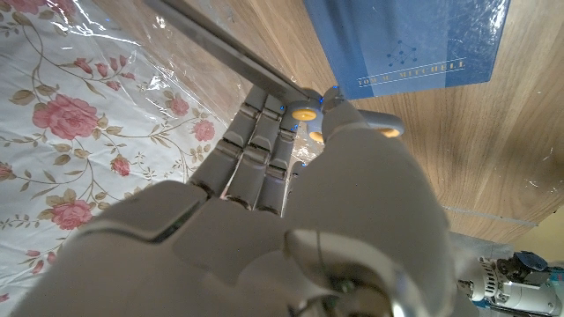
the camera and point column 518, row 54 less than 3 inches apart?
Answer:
no
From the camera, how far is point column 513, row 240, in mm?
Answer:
563
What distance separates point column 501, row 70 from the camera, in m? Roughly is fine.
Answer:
0.22
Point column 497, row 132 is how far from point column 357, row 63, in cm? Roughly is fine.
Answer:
23
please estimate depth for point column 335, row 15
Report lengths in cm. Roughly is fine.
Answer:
21
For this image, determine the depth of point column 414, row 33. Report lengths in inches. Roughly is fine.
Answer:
8
